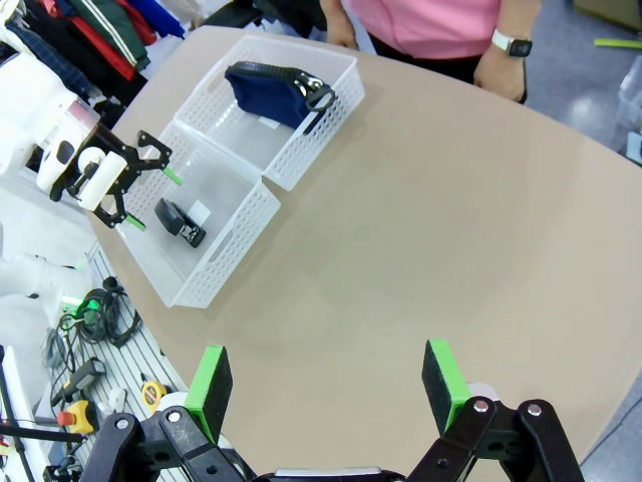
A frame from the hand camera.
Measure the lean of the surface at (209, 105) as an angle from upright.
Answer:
11 degrees.
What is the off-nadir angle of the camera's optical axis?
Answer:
32 degrees.
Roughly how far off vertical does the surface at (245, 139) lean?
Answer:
89 degrees.
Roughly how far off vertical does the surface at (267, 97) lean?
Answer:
18 degrees.
